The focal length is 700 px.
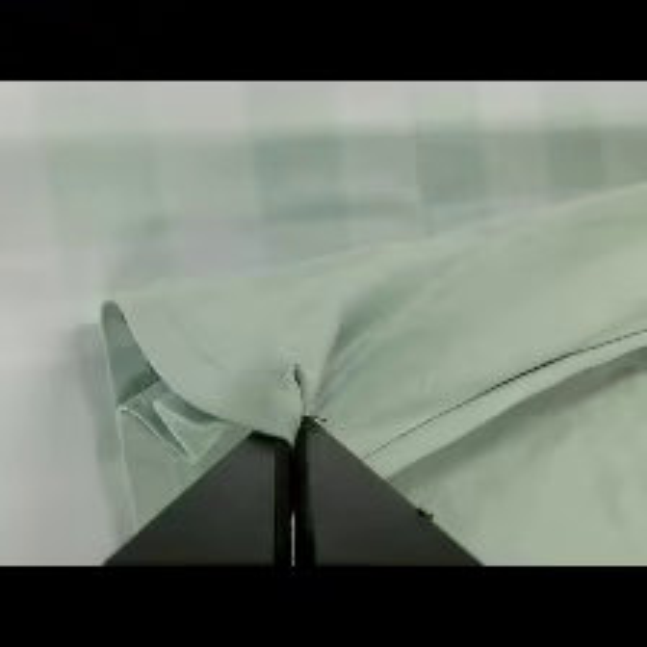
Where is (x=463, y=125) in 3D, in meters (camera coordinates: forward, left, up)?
(0.318, -0.074, 0.096)

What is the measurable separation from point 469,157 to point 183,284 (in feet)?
0.497

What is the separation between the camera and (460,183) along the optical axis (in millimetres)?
317

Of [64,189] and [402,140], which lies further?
[402,140]

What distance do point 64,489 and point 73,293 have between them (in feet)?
0.227

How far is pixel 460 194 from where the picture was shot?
0.317m

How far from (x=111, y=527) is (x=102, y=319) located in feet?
0.246

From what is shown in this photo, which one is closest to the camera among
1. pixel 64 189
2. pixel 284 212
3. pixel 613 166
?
pixel 64 189

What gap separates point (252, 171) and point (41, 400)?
11.7 cm

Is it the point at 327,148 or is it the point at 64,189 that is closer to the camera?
the point at 64,189

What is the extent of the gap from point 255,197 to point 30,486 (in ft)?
0.443

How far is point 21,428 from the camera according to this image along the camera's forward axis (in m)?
0.237

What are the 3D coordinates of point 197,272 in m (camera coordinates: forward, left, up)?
(0.264, 0.039, 0.024)

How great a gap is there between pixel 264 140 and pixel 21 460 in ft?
0.493

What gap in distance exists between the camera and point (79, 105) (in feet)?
0.807

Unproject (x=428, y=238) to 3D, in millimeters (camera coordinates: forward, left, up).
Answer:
(304, -56, 42)

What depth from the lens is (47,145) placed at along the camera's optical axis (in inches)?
9.50

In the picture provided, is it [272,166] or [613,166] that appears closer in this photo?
[272,166]

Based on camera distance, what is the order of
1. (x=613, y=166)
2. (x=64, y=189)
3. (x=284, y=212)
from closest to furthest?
(x=64, y=189) → (x=284, y=212) → (x=613, y=166)

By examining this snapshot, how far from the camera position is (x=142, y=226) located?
0.838ft

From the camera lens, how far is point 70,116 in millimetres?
245

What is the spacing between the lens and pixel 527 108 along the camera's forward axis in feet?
1.097

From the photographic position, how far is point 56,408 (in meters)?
0.242
